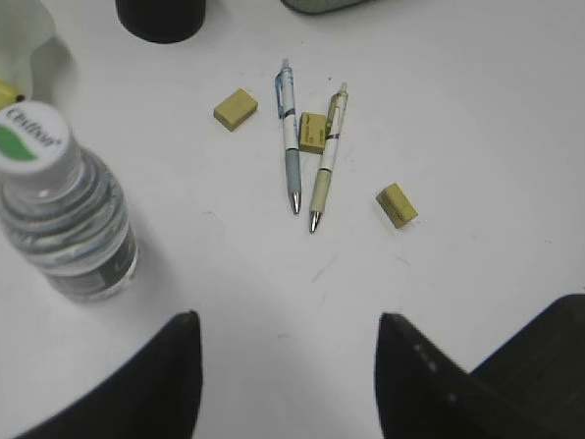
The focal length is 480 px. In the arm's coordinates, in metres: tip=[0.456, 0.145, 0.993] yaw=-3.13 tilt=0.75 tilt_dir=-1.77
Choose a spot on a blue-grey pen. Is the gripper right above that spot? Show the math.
Blue-grey pen: at (288, 137)
Where the gripper would land: (219, 383)
Error right in the image ≈ 0.046 m
Error up in the image ≈ 0.192 m
Image right, in the arm's axes = (cos(yaw), sin(yaw)) = (cos(-3.13), sin(-3.13)) = (-1.000, -0.012)
Image up, in the arm's axes = (-sin(yaw), cos(yaw)) = (0.012, -1.000)
Move = error right × image right + error up × image up = 0.046 × (-1.000, -0.012) + 0.192 × (0.012, -1.000) = (-0.044, -0.193) m
New position = tip + move = (0.456, 0.145) + (-0.044, -0.193) = (0.412, -0.048) m
Length of the move = √((-0.044)² + (-0.193)²) = 0.198 m
Lined up (within 0.02 m)? 0.198 ≥ 0.02, so no
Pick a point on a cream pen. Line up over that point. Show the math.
Cream pen: at (326, 160)
Where the gripper would land: (219, 383)
Error right in the image ≈ 0.078 m
Error up in the image ≈ 0.174 m
Image right, in the arm's axes = (cos(yaw), sin(yaw)) = (cos(-3.13), sin(-3.13)) = (-1.000, -0.012)
Image up, in the arm's axes = (-sin(yaw), cos(yaw)) = (0.012, -1.000)
Move = error right × image right + error up × image up = 0.078 × (-1.000, -0.012) + 0.174 × (0.012, -1.000) = (-0.076, -0.175) m
New position = tip + move = (0.456, 0.145) + (-0.076, -0.175) = (0.380, -0.030) m
Length of the move = √((-0.076)² + (-0.175)²) = 0.191 m
Already lined up (within 0.02 m)? 0.191 ≥ 0.02, so no
